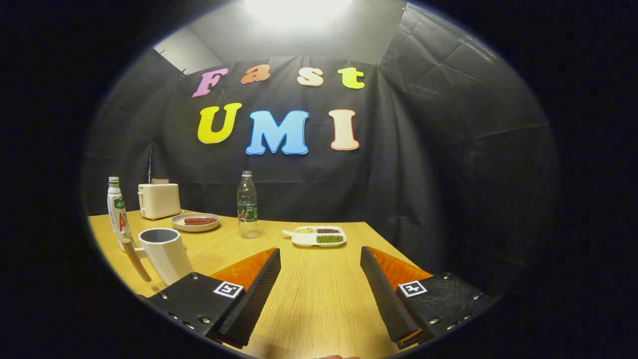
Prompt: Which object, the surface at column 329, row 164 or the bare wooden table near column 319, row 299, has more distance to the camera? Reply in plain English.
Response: That's the surface at column 329, row 164.

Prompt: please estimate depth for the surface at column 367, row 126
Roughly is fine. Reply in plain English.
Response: It's 78 centimetres away.

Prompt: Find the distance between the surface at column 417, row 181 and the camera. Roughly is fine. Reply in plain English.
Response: About 66 centimetres from the camera.

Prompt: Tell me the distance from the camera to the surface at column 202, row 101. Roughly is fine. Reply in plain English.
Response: I'd estimate 72 centimetres.

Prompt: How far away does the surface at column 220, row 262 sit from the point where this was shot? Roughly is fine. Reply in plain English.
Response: Estimated at 24 centimetres.

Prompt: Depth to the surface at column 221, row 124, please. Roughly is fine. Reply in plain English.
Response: Somewhere near 74 centimetres.

